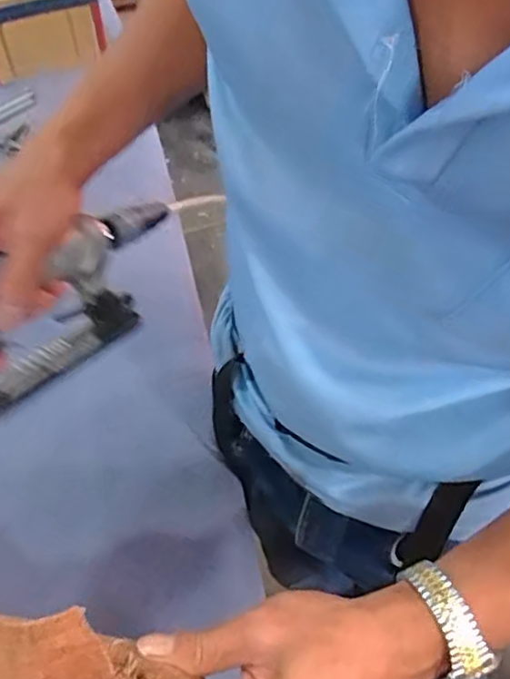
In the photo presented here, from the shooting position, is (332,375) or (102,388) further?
(102,388)

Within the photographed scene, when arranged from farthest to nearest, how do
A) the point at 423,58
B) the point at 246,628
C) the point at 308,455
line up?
the point at 308,455
the point at 246,628
the point at 423,58

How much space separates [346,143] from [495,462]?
0.235m

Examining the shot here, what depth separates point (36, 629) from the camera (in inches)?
10.45

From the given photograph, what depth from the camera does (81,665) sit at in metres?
0.282

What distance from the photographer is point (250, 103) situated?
0.300 meters

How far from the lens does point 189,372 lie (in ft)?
2.252

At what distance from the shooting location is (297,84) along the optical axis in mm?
266

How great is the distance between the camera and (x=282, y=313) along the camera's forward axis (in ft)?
1.221

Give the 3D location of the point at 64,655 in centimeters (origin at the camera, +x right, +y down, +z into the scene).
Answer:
(-8.4, 13.9, 27.5)

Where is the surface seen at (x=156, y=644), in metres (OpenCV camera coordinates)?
(-0.048, 0.150, 0.309)

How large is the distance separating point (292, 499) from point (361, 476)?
10.9 cm

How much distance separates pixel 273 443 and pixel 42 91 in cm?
80.4

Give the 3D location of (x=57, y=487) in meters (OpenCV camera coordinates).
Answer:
(-0.186, 0.141, 0.593)

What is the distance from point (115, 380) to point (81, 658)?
0.419m

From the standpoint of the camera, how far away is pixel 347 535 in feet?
1.761

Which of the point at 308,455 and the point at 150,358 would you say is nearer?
the point at 308,455

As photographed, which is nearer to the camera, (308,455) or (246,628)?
(246,628)

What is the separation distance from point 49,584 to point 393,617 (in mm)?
339

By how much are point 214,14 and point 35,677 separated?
299 millimetres

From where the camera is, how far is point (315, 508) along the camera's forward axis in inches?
21.39

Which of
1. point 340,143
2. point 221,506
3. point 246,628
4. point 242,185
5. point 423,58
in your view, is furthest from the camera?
point 221,506

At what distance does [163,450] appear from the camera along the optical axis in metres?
0.617
